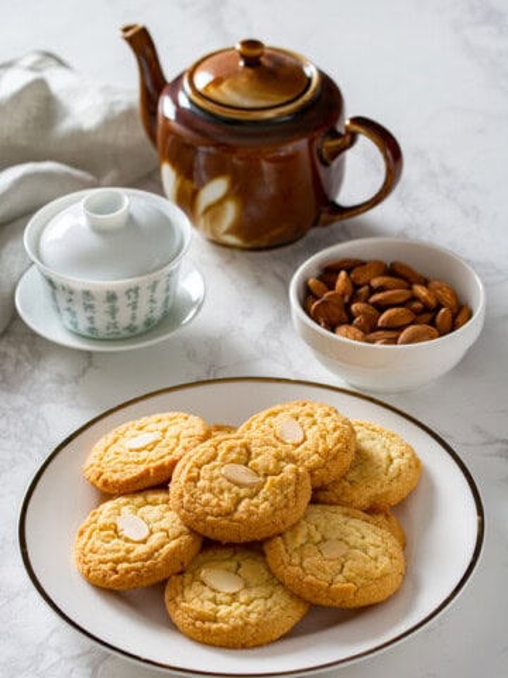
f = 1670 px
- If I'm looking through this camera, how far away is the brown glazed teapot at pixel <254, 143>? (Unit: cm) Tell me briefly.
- Estimated at 97.8 cm.
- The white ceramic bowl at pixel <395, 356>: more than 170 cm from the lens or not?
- no
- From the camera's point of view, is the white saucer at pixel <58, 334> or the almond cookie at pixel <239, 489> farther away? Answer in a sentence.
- I'd go with the white saucer.
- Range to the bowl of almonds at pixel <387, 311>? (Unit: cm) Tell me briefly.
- About 93.4 cm.
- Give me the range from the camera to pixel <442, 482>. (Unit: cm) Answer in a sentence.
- I'd say 84.6 cm.
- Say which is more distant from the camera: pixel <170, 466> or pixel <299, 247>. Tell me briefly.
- Farther: pixel <299, 247>
